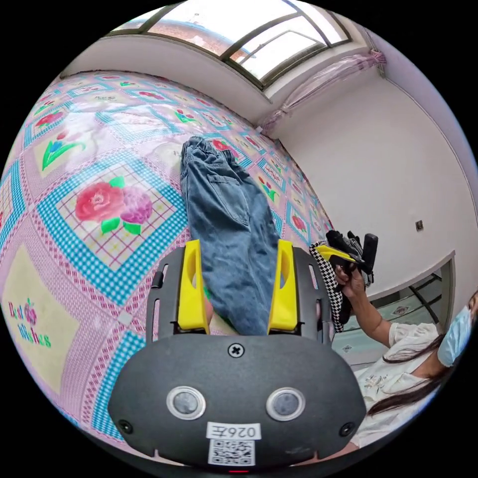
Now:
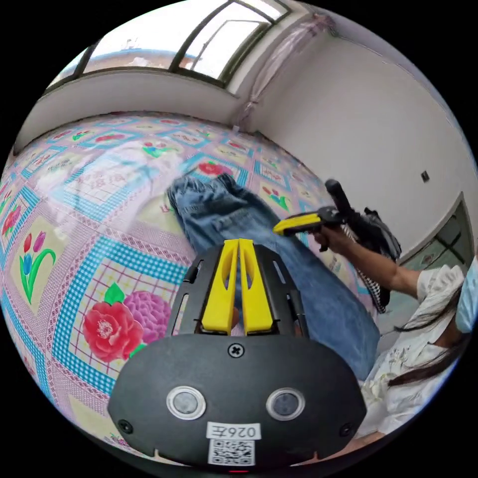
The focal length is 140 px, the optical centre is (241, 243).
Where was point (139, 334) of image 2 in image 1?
[119, 211]
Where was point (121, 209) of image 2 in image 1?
[146, 141]
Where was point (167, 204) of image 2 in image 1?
[179, 152]
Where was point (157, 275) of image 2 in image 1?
[153, 185]
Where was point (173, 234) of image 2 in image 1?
[174, 169]
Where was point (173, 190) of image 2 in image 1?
[187, 144]
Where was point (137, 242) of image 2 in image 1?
[149, 162]
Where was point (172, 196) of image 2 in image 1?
[184, 148]
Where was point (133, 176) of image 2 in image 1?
[161, 126]
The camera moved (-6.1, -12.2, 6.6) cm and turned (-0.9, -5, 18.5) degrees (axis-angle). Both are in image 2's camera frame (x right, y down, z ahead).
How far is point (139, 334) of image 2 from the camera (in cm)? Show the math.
Match in image 1: (119, 211)
Lens distortion: too large to triangulate
Estimated depth ≈ 14.2 cm
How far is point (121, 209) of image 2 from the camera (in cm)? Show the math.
Match in image 1: (146, 141)
Lens distortion: too large to triangulate
Estimated depth ≈ 23.6 cm
